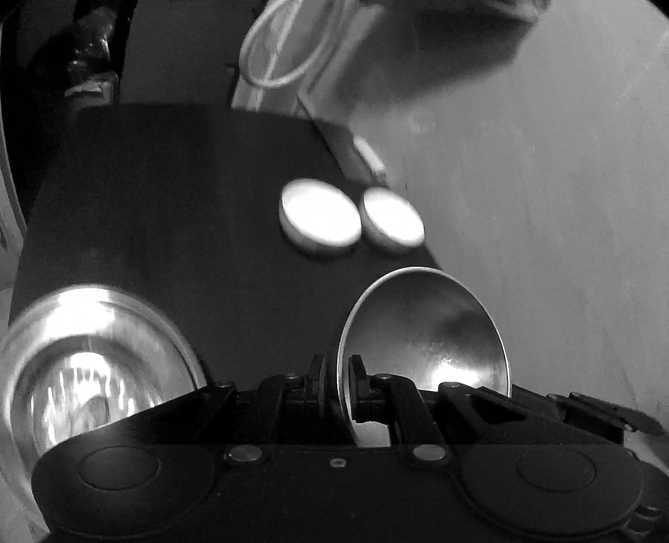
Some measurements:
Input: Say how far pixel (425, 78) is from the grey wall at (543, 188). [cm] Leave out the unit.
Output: 24.6
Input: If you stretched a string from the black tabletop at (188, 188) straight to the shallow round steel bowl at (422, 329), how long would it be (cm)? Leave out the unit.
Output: 27.2
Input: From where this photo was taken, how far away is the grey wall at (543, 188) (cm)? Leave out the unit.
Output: 27.1
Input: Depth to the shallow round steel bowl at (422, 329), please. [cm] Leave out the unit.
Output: 18.6
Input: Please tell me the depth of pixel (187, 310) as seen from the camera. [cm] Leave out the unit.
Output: 22.3
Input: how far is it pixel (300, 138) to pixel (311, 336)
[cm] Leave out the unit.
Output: 33.7
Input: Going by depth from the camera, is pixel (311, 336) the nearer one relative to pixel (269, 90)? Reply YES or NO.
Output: YES
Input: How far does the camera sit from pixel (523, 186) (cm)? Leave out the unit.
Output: 29.3
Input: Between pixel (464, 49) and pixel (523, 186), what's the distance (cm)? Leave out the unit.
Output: 21.5
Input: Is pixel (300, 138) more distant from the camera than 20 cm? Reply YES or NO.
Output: YES
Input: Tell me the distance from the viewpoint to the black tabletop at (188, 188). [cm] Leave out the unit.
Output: 29.5
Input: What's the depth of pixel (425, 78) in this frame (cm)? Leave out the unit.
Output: 37.5
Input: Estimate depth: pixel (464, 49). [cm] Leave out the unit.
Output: 30.9
